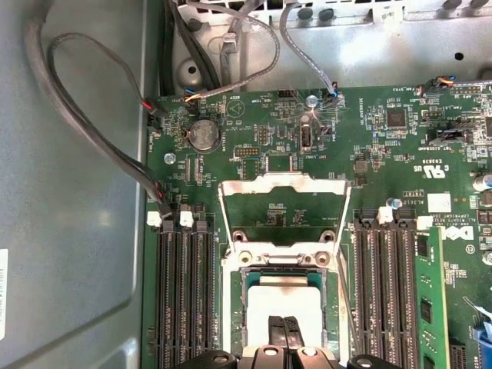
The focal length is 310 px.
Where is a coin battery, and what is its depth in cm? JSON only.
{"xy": [205, 134], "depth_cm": 19.8}
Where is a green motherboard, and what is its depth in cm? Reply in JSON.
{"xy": [400, 154], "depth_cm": 18.9}
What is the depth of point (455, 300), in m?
0.177
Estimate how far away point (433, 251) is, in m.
0.157
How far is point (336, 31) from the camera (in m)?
0.217
